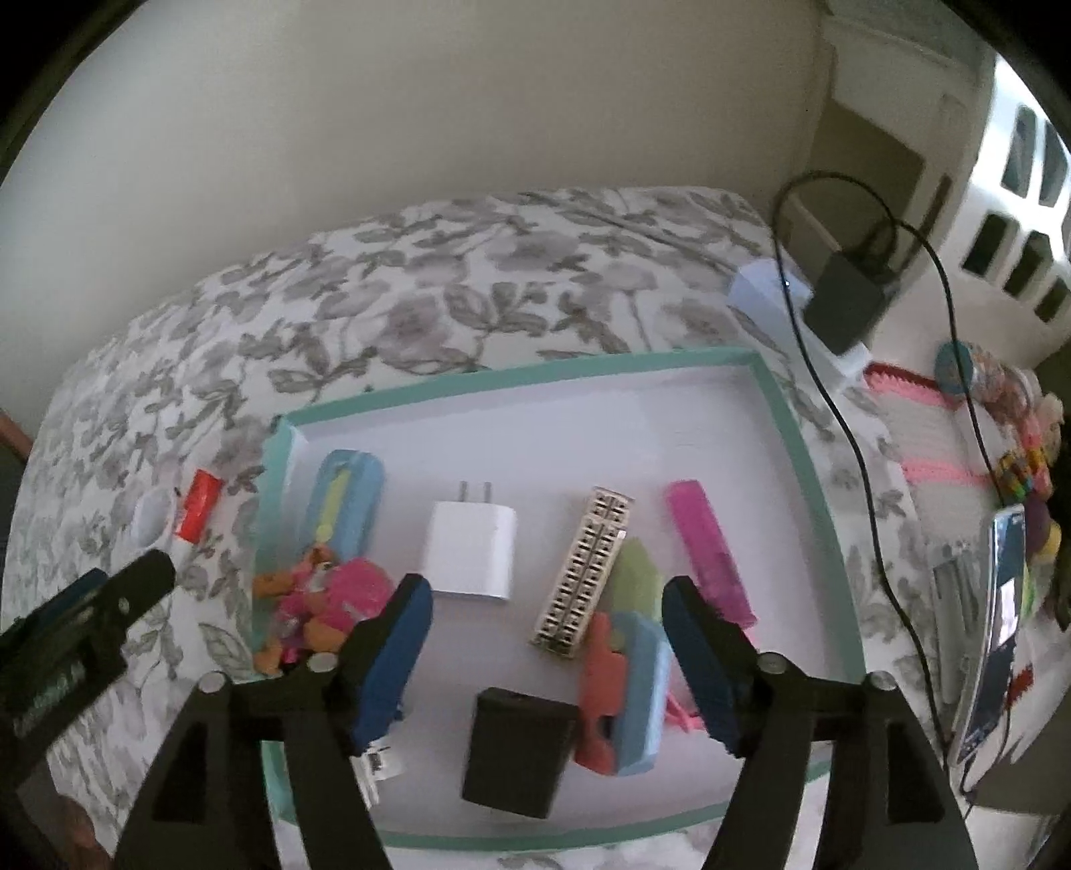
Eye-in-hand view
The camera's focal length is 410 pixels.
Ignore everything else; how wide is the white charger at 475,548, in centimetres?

About 3.8cm

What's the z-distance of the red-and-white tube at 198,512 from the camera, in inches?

About 8.0in

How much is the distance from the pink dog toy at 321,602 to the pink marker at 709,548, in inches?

About 6.5in

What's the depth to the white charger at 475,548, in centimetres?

About 17.2cm

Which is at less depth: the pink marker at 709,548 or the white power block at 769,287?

The pink marker

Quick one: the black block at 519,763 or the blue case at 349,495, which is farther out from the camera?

The blue case

